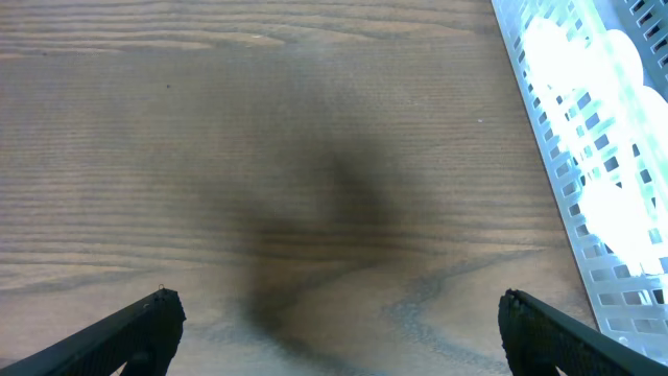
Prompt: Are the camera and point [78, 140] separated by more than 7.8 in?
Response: yes

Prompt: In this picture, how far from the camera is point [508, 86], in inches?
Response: 10.5

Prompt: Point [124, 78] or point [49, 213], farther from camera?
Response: point [124, 78]

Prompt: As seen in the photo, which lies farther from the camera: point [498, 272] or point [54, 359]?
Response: point [498, 272]

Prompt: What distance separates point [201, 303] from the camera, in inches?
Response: 8.4

